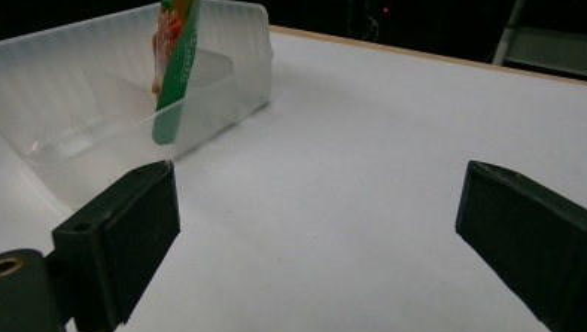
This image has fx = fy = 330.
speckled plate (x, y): not in view
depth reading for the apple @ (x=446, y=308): can't see any apple
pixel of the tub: (x=100, y=118)
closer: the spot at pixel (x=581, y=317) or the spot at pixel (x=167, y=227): the spot at pixel (x=581, y=317)
